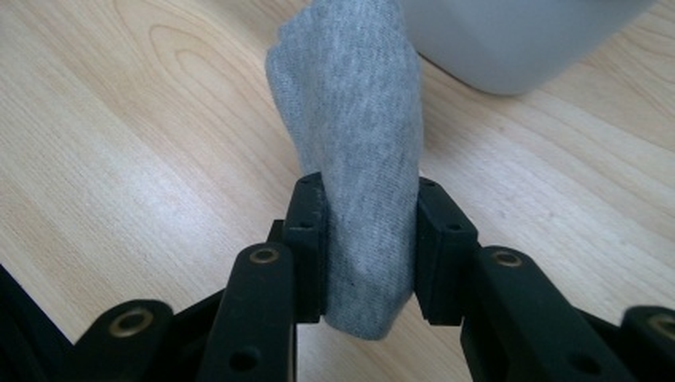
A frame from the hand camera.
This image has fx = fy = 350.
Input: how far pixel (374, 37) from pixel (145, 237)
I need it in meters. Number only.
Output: 0.15
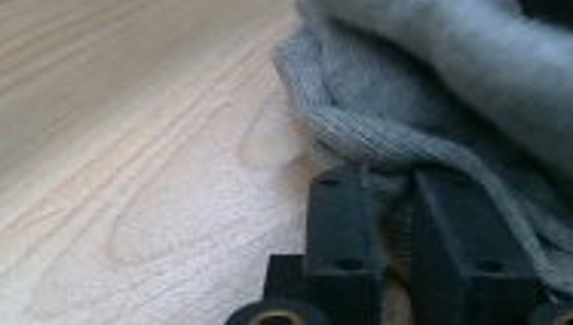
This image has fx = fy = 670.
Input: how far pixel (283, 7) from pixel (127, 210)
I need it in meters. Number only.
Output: 0.06
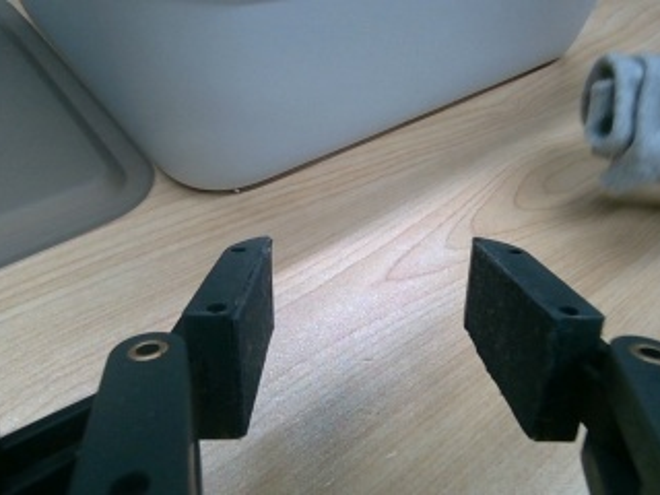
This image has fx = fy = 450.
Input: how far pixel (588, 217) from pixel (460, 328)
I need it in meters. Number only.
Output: 0.09
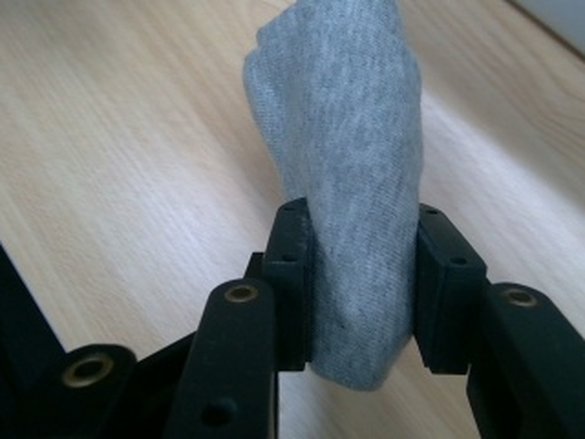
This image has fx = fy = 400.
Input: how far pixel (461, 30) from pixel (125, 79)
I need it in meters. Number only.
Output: 0.14
